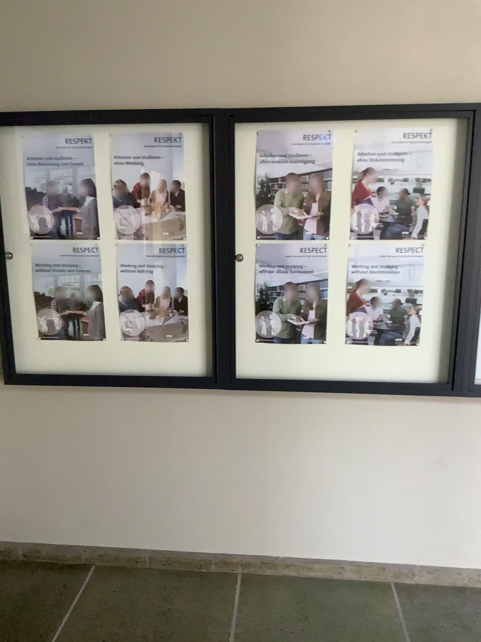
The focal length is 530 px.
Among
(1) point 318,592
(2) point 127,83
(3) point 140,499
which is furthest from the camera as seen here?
(3) point 140,499

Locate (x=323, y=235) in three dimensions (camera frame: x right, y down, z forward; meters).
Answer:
(0.34, -0.31, 2.14)

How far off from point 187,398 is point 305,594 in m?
0.97

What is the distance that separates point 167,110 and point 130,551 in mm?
1961

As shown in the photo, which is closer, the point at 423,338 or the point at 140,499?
the point at 423,338

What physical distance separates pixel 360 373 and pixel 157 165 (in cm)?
120

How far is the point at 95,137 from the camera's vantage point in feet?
7.03

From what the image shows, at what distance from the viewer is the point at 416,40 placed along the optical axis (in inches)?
77.8

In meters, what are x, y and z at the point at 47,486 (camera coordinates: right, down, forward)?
(-0.89, 0.80, 2.47)

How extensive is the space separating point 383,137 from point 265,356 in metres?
0.99

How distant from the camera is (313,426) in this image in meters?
2.31

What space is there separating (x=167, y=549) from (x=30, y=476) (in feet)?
2.38

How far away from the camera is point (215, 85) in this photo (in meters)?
2.06

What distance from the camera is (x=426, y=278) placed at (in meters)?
2.14

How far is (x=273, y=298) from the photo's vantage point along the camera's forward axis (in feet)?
7.23

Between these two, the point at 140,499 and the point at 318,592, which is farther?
the point at 140,499

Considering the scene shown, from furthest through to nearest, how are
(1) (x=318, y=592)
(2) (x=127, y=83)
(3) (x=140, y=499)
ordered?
(3) (x=140, y=499)
(1) (x=318, y=592)
(2) (x=127, y=83)

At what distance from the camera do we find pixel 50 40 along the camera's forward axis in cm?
209

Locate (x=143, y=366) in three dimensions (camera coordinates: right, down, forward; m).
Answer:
(-0.42, 0.23, 2.33)

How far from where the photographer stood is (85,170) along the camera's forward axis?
85.5 inches

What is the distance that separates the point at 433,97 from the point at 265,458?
162 cm

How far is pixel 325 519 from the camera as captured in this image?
93.7 inches

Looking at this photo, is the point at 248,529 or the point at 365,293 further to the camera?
the point at 248,529
